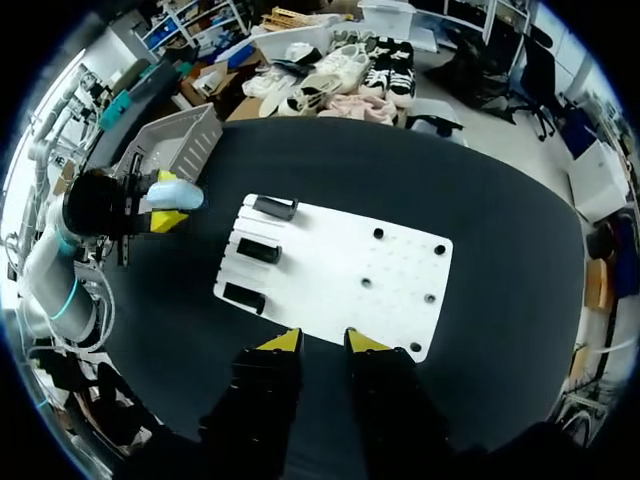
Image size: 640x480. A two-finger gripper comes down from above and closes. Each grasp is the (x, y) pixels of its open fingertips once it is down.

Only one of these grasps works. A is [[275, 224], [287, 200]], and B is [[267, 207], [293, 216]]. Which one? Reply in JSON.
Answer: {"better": "A", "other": "too_narrow"}

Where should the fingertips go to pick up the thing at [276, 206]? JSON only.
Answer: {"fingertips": [[274, 226], [285, 198]]}

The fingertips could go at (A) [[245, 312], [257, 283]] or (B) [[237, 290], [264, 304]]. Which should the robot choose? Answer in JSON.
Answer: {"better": "A", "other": "too_narrow"}

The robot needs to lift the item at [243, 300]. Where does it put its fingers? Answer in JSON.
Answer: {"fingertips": [[246, 312], [255, 281]]}

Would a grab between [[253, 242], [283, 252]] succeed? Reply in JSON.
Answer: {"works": false, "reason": "too_narrow"}

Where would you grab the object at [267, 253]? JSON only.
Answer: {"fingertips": [[260, 269], [270, 238]]}

